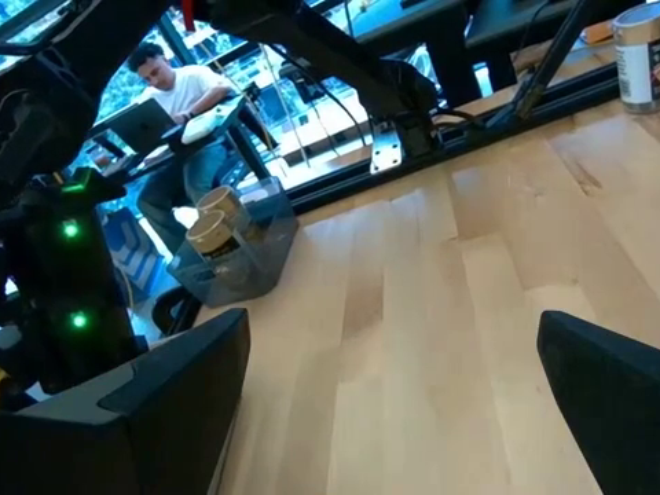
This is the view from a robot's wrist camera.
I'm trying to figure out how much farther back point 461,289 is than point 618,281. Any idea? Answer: around 7.7cm
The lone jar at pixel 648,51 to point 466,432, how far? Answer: around 46.5cm
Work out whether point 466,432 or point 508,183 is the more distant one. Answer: point 508,183
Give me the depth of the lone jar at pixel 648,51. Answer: around 48.6cm
